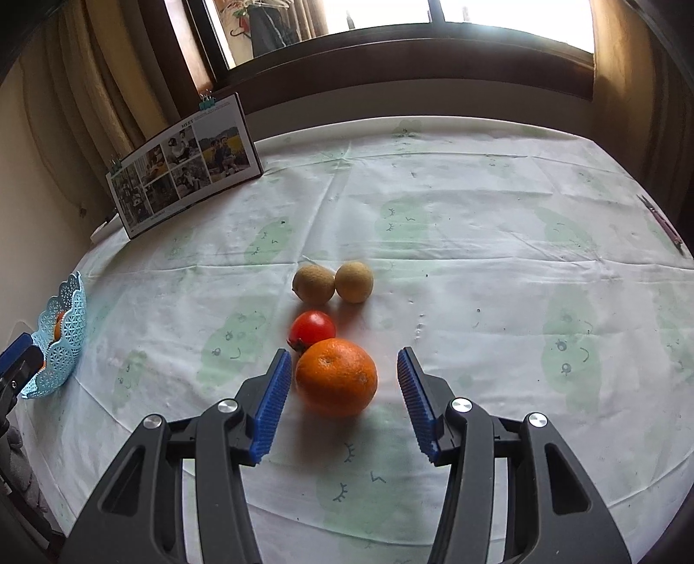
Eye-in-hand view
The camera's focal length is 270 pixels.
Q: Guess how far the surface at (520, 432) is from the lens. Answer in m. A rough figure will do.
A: The z-distance from the camera to the surface at (520, 432) is 0.06 m.
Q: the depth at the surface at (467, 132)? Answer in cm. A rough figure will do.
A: The camera sees the surface at (467, 132) at a depth of 32 cm.
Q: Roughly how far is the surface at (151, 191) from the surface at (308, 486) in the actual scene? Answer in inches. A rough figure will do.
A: From the surface at (151, 191) to the surface at (308, 486) it is 19 in.
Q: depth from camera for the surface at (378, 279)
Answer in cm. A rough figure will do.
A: The surface at (378, 279) is at a depth of 18 cm.
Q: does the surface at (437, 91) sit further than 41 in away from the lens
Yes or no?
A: No.
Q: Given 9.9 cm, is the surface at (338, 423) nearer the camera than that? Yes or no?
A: No.
